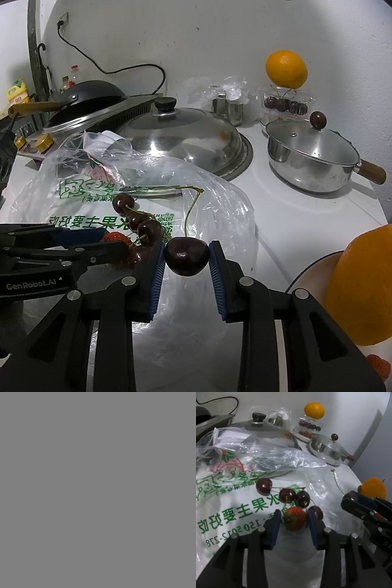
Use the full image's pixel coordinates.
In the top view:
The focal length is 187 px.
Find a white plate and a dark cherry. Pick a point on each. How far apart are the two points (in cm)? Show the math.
White plate: pixel (314, 273), depth ≈ 11.7 cm
Dark cherry: pixel (187, 256), depth ≈ 10.7 cm
Difference across the image ≈ 10.9 cm
Depth difference = 11.7 - 10.7 = 1.0 cm
Total distance = √(difference across the image² + depth difference²) = √(10.9² + 1.0²) = 10.9 cm
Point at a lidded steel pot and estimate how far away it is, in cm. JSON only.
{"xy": [313, 157], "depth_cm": 19.0}
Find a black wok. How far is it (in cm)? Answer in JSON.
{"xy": [84, 96], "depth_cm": 43.6}
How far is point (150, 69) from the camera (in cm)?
54.0
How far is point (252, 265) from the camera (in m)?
0.16
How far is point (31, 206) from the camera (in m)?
0.18
